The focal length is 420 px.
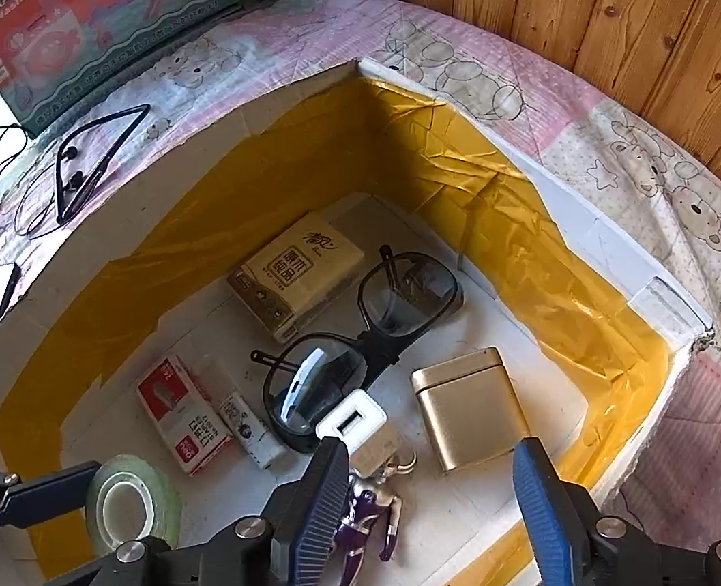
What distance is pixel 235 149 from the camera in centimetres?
20.9

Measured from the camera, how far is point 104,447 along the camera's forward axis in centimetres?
23.6

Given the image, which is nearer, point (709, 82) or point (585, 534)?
point (585, 534)

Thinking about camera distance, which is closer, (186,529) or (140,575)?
(140,575)

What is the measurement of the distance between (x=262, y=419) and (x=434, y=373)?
0.358 feet

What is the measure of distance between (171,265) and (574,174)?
307mm

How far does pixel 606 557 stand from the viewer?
55 mm

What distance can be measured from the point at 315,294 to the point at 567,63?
1.259 feet

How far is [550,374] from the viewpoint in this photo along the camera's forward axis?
23.1cm

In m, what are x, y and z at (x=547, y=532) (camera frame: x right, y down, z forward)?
(0.036, 0.048, 0.068)

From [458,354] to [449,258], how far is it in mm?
62

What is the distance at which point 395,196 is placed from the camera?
27.5 centimetres

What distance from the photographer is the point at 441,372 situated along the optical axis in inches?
7.68

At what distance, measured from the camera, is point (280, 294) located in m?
0.247

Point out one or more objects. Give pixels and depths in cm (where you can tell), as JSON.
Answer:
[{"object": "white charger", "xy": [352, 420], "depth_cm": 19.9}, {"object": "glasses", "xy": [362, 340]}]

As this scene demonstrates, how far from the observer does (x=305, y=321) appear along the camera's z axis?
0.251 metres

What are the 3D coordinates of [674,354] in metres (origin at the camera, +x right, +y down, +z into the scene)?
(0.124, 0.022, 0.132)

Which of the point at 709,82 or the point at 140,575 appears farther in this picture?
the point at 709,82
